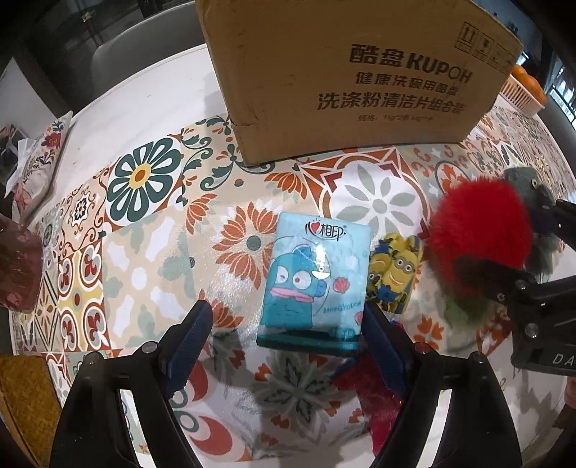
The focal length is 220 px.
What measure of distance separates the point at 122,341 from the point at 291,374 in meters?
0.129

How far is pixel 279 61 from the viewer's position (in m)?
0.079

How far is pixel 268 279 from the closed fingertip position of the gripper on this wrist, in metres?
0.029

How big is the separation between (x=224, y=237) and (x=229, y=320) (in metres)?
0.056

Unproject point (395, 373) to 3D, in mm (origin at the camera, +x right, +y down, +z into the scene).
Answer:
(42, 49, 66)

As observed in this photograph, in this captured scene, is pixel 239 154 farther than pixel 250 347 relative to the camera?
Yes

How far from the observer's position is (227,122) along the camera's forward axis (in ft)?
0.596

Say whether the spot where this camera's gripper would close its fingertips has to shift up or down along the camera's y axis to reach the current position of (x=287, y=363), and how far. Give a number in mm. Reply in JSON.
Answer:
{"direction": "down", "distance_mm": 36}

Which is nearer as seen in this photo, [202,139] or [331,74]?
[331,74]

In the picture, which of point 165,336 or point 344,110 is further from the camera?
point 344,110

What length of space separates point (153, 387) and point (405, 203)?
18.2 centimetres

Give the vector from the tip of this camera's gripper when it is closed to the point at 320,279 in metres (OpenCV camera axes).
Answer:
(0.017, -0.018, -0.025)

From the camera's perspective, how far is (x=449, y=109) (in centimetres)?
11.7

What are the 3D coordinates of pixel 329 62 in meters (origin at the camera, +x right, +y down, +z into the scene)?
(0.022, -0.093, 0.083)

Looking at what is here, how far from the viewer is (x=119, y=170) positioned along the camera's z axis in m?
0.175

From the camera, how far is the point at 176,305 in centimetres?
13.3

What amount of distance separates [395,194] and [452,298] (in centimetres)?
9.0

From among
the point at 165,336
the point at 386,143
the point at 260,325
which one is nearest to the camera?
the point at 165,336

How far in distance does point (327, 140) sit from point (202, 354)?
0.171 metres

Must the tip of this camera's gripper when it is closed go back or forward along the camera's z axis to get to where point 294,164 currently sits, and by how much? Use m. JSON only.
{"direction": "forward", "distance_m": 0.031}

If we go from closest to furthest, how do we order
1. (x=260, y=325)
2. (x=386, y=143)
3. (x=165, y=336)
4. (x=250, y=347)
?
(x=165, y=336) → (x=260, y=325) → (x=250, y=347) → (x=386, y=143)

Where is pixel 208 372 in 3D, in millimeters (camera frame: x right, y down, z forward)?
(-49, 82, 118)

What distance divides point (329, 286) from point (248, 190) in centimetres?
9.2

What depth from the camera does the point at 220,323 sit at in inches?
5.06

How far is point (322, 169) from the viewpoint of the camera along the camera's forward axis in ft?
0.520

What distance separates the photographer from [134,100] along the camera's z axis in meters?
0.223

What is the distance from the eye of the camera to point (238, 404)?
0.366 ft
